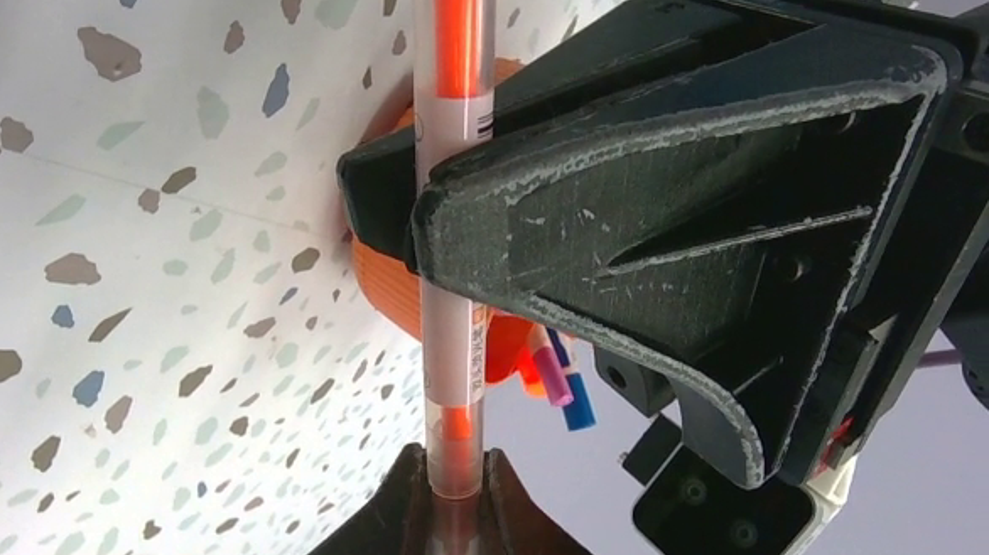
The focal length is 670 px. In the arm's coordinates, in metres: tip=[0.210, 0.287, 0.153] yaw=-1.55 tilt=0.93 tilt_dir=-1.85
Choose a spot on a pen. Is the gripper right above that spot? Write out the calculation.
Pen: at (453, 348)
Spot straight below the gripper: (65, 146)
Offset right in the picture ≈ -0.003 m
Offset up in the picture ≈ 0.053 m (as if seen from straight overhead; perspective puts the point's pixel below the landing spot)
Picture right, in the arm's axes = (cos(yaw), sin(yaw)) = (cos(-1.55), sin(-1.55)) = (0.021, -1.000)
Picture up, in the arm's axes = (-sin(yaw), cos(yaw)) = (1.000, 0.021)
Move = offset right × picture right + offset up × picture up = -0.003 × (0.021, -1.000) + 0.053 × (1.000, 0.021) = (0.053, 0.004) m
Target = tip + move = (0.210, 0.287) + (0.053, 0.004) = (0.263, 0.291) m
Distance to move = √(0.053² + 0.004²) = 0.053 m
Lined up (within 0.02 m)? 0.053 ≥ 0.02, so no
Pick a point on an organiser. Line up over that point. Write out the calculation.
Organiser: at (385, 277)
Spot straight below the gripper: (65, 146)
Offset right in the picture ≈ 0.074 m
Offset up in the picture ≈ -0.117 m
Picture right, in the arm's axes = (cos(yaw), sin(yaw)) = (cos(-1.55), sin(-1.55)) = (0.021, -1.000)
Picture up, in the arm's axes = (-sin(yaw), cos(yaw)) = (1.000, 0.021)
Move = offset right × picture right + offset up × picture up = 0.074 × (0.021, -1.000) + (-0.117) × (1.000, 0.021) = (-0.115, -0.076) m
Target = tip + move = (0.210, 0.287) + (-0.115, -0.076) = (0.095, 0.211) m
Distance to move = √((-0.115)² + (-0.076)²) = 0.138 m
Lined up before the move (within 0.02 m)? 0.138 ≥ 0.02, so no
